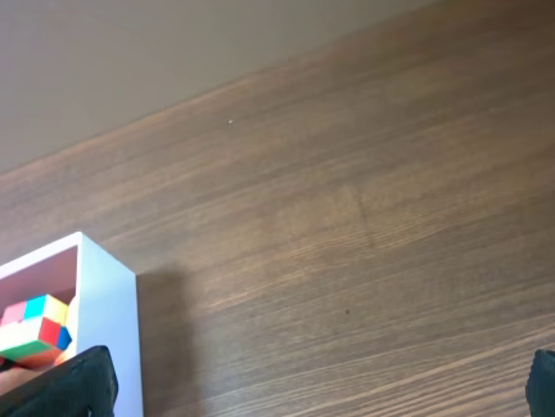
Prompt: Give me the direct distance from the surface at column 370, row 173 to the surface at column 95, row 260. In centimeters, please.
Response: 29.8 cm

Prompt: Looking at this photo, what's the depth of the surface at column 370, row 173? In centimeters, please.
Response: 46.4 cm

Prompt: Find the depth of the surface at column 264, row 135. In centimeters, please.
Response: 56.4 cm

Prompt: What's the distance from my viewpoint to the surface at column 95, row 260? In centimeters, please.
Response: 42.5 cm

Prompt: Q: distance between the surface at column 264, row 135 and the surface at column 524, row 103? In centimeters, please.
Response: 32.2 cm

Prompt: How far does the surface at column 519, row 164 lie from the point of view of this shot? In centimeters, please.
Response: 40.4 cm

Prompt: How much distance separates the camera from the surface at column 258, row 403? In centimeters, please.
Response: 35.4 cm

